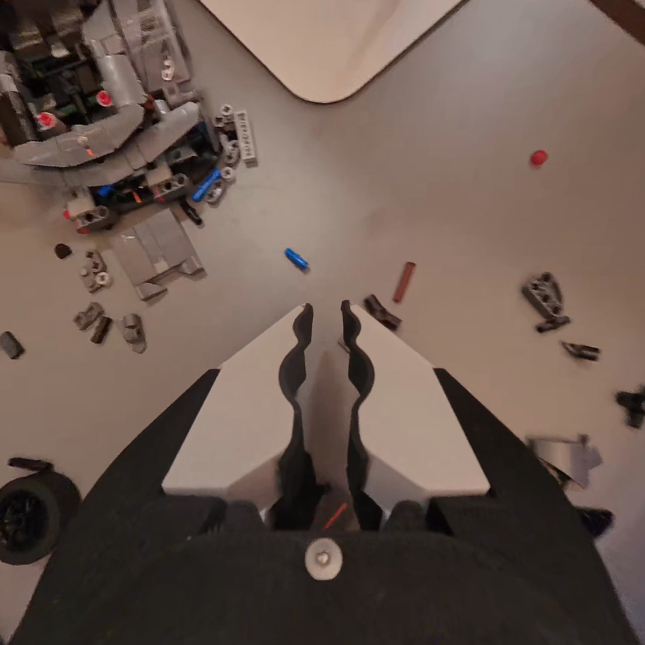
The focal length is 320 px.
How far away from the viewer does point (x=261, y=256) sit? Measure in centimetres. 19.5 centimetres
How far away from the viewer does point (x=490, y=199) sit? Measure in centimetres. 19.1 centimetres
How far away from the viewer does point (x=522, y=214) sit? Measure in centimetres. 18.8 centimetres
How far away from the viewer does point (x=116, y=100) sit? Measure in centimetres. 16.5 centimetres
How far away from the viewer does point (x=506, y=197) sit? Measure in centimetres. 19.0 centimetres
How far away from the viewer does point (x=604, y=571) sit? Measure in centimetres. 4.9 centimetres
